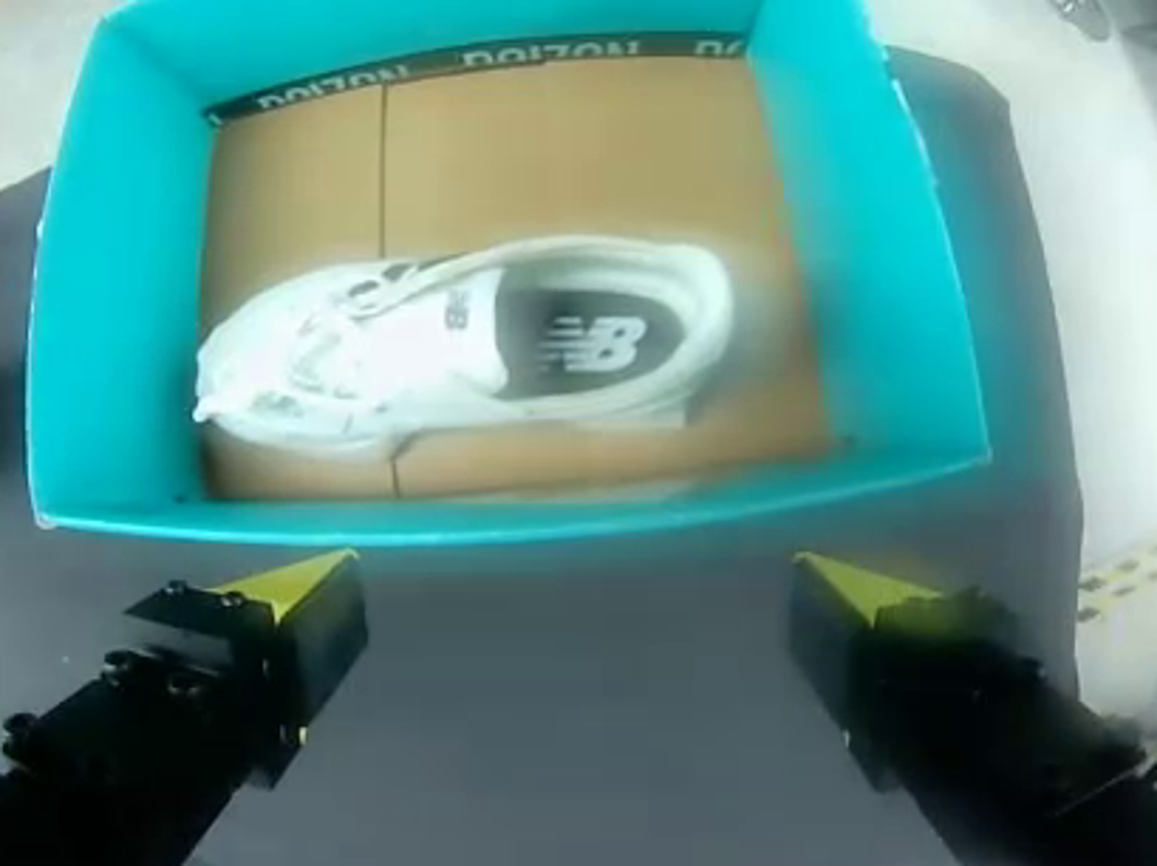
the white sneaker - width = 7.0 centimeters
the white sneaker distance from viewpoint = 25.0 centimeters
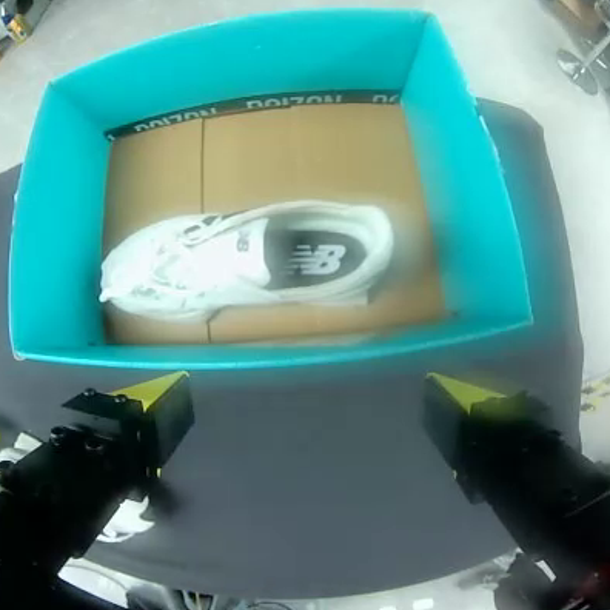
the white shoe - width = 7.2 centimeters
the teal shoebox distance from viewpoint = 28.2 centimeters
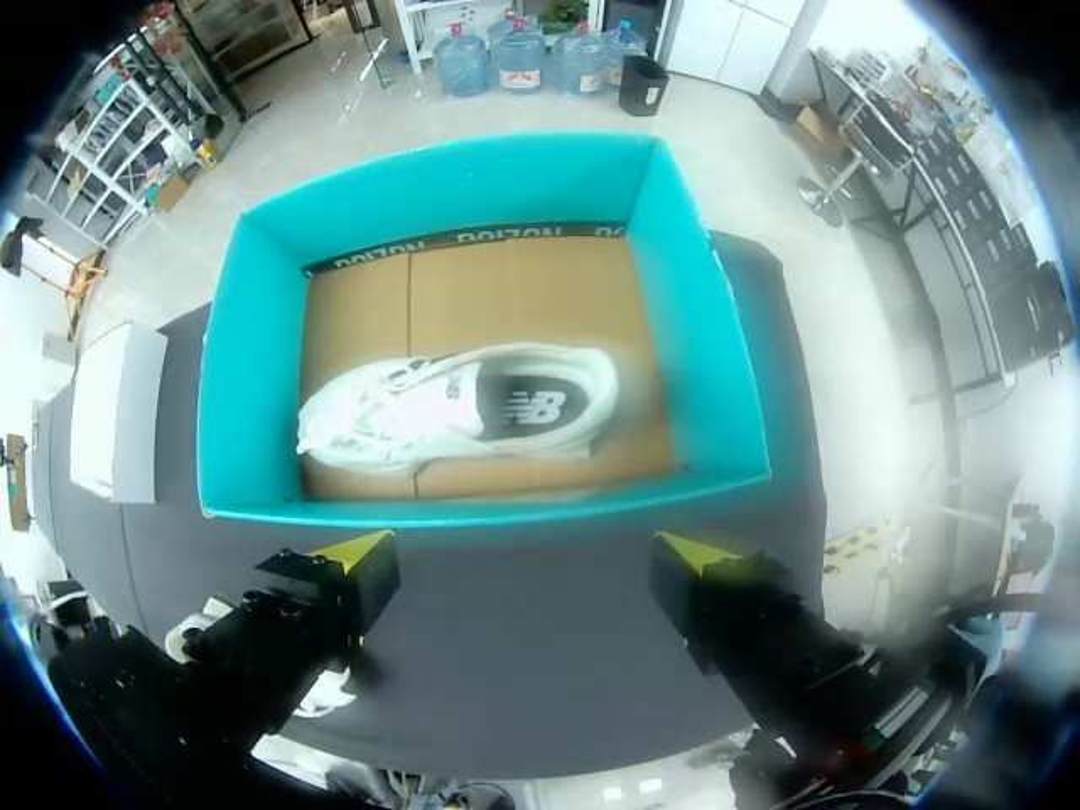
the teal shoebox distance from viewpoint = 28.3 centimeters
